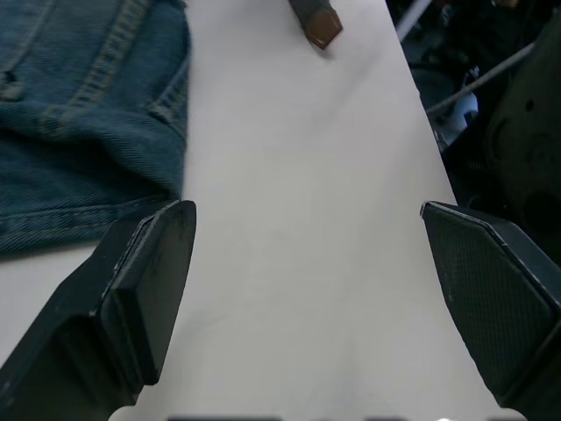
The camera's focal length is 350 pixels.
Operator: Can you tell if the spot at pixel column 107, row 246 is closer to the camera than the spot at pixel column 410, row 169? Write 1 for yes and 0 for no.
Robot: 1
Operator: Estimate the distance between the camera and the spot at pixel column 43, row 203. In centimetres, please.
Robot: 15.0 cm.
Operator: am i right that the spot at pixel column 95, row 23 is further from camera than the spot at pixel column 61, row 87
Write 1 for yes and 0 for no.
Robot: 1
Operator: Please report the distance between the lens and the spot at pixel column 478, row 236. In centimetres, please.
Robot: 7.3 cm.
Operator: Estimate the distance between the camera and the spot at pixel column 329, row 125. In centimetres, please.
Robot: 25.9 cm.
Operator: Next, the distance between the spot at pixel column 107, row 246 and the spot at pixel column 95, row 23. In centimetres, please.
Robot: 21.2 cm.
